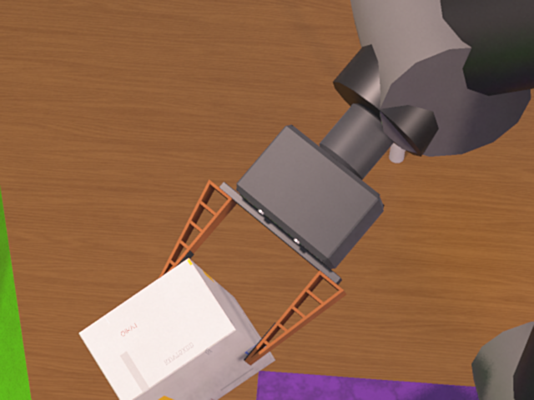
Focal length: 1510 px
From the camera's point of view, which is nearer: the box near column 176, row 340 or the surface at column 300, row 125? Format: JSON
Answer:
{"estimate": "box near column 176, row 340"}
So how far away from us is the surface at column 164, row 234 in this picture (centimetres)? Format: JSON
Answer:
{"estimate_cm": 273}
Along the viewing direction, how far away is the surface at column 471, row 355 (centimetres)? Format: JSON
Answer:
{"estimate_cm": 258}
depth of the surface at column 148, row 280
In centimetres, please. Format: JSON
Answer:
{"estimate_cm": 266}
